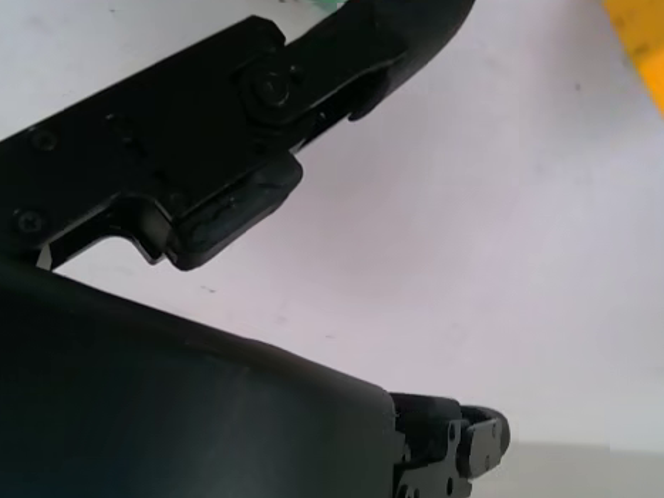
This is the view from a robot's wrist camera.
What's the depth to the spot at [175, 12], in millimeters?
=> approximately 261 mm
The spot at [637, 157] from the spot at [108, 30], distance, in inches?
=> approximately 12 in
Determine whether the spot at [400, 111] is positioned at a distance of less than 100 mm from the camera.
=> nope
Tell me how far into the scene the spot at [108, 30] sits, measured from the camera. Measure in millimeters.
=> approximately 270 mm
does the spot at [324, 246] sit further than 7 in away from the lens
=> yep
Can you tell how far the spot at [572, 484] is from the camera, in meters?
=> approximately 0.84 m
